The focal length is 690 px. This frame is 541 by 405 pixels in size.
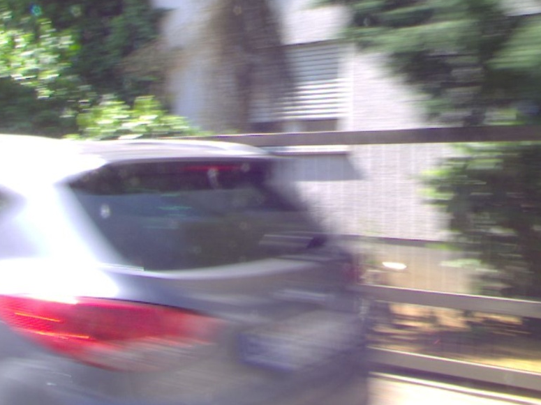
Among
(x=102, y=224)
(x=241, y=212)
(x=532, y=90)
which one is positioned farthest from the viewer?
(x=532, y=90)

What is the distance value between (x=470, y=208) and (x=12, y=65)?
5.91 metres

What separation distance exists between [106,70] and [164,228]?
7.85m

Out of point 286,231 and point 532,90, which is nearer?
point 286,231

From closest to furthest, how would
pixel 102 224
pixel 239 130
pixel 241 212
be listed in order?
1. pixel 102 224
2. pixel 241 212
3. pixel 239 130

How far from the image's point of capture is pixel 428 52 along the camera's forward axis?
4.37 m

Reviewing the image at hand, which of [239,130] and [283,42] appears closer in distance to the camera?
[239,130]

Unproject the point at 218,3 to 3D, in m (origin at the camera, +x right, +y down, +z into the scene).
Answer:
(-0.47, -1.78, 6.31)

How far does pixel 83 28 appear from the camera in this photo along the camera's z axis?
10.2 m

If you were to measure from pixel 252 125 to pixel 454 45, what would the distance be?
91.1 inches

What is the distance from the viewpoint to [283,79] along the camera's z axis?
6435 millimetres

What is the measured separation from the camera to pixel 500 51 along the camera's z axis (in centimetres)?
420

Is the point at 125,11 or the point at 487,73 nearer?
the point at 487,73

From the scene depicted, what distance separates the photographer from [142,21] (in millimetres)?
9374

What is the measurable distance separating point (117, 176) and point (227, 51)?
4.28 meters

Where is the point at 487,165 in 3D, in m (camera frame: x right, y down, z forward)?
(1.71, -0.28, 5.28)

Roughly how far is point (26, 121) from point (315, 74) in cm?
334

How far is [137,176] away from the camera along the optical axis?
2419mm

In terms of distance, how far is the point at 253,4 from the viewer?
21.1ft

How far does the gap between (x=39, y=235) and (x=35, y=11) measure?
8.95m

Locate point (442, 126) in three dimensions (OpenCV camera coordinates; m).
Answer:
(1.11, -0.47, 4.33)

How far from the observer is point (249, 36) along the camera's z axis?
628cm

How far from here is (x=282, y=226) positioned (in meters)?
2.50
